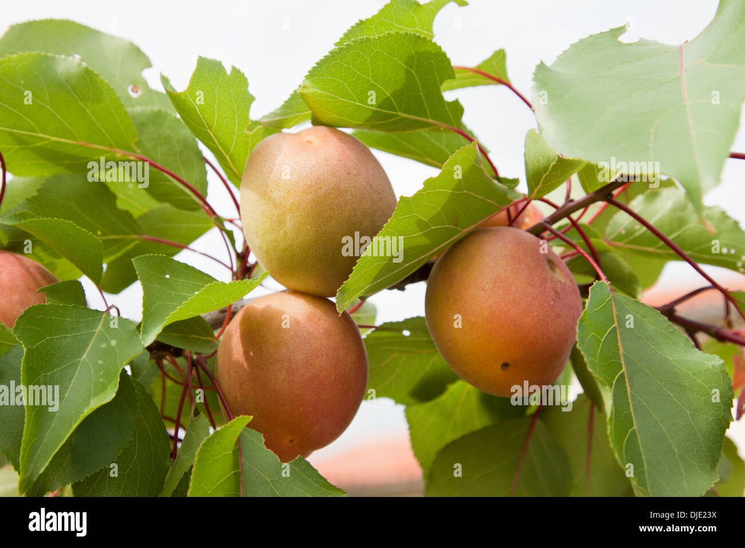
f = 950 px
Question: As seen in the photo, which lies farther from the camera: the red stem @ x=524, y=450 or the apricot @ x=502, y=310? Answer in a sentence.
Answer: Between the red stem @ x=524, y=450 and the apricot @ x=502, y=310, the object deeper in the scene is the red stem.

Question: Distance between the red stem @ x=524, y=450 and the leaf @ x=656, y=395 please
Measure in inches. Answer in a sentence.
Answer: The direct distance between the red stem @ x=524, y=450 and the leaf @ x=656, y=395 works out to 3.8 inches.

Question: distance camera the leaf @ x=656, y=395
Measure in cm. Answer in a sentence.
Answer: From the viewpoint of this photo, the leaf @ x=656, y=395 is 24.9 centimeters away.

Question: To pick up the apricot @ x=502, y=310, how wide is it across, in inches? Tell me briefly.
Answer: The real width of the apricot @ x=502, y=310 is roughly 1.8 inches.

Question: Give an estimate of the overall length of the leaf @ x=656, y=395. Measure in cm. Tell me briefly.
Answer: Lengthwise, the leaf @ x=656, y=395 comes in at around 6.2 centimeters.

